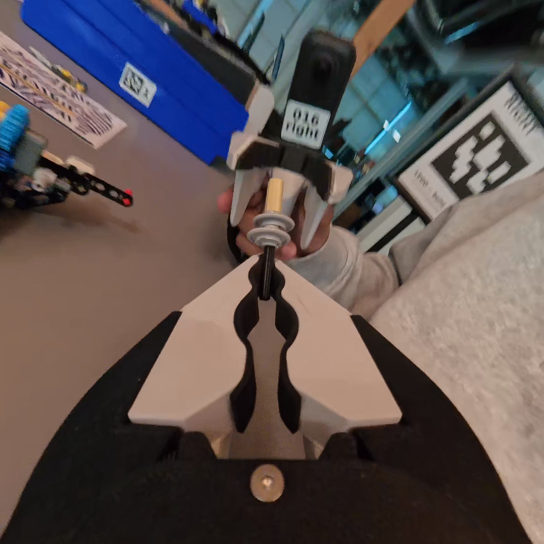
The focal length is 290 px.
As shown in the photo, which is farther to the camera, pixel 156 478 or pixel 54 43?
pixel 54 43

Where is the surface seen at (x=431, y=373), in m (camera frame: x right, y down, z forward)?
(0.128, 0.083, 0.225)

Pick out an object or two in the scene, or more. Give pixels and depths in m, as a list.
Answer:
- tan sleeve (274, 195): 0.139 m
- grey table (78, 297): 0.158 m

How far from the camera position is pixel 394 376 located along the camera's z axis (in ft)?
0.239

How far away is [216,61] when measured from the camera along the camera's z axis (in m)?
0.434

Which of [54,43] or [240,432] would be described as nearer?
[240,432]

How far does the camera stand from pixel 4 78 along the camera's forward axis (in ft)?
0.837

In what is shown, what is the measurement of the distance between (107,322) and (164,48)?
15.03 inches

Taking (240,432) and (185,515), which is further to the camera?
(240,432)

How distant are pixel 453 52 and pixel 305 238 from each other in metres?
4.831

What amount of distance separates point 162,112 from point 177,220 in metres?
0.230

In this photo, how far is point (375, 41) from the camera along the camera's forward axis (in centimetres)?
239.5

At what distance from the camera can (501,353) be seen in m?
0.209

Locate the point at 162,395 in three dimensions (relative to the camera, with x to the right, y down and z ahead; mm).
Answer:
(-26, 30, 67)

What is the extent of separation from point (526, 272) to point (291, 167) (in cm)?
21.2

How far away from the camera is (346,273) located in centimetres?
34.0

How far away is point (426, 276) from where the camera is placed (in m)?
0.297

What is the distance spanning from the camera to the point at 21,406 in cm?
10.9
